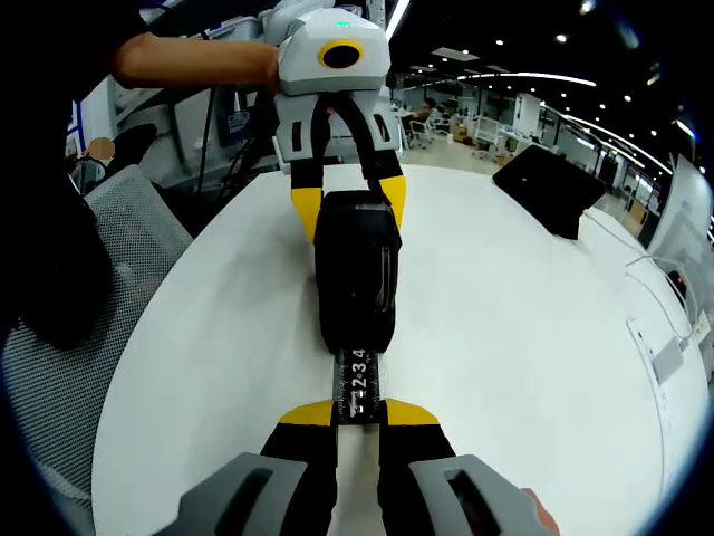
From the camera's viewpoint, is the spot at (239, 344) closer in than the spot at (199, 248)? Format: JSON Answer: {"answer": true}
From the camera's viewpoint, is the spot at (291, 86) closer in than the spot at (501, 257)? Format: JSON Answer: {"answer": true}
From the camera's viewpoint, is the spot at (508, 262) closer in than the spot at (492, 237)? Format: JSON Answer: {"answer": true}
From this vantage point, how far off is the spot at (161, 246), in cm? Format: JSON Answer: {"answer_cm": 23.1}
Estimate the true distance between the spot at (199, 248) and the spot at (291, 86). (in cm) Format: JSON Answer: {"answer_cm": 23.6}
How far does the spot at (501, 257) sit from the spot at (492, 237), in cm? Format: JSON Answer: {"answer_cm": 4.1}
